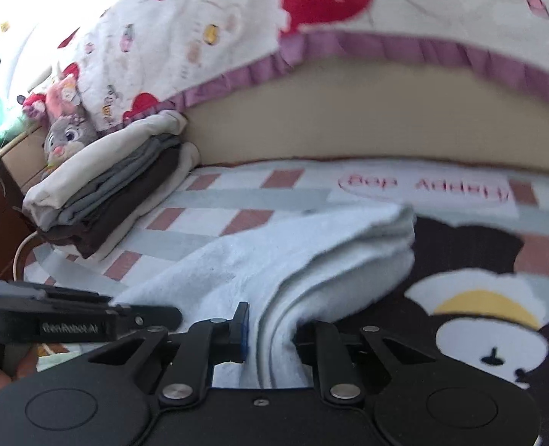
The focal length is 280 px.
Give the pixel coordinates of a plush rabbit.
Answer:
(66, 132)

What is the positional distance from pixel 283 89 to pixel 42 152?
88.9 centimetres

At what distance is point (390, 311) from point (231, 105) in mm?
480

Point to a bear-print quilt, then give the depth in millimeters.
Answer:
[226,30], 429 millimeters

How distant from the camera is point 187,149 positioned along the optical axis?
0.662 metres

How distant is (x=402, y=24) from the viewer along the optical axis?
317mm

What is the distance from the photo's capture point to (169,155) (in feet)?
2.063

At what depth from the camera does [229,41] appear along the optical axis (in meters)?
0.441

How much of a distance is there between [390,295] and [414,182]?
219 mm

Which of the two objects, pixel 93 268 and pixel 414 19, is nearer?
pixel 414 19

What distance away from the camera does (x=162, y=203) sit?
2.008 feet

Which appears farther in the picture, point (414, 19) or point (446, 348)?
point (414, 19)

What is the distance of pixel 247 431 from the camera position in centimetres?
4.3

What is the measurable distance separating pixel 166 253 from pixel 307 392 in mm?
434

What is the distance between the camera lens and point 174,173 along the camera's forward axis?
2.120ft

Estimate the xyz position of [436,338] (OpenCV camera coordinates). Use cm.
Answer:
(14.4, 9.9, 20.9)

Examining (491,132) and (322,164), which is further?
(322,164)

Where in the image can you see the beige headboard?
(341, 125)

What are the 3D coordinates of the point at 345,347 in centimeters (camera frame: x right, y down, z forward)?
(2.1, 3.6, 7.7)

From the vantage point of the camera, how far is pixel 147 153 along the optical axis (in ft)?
1.866
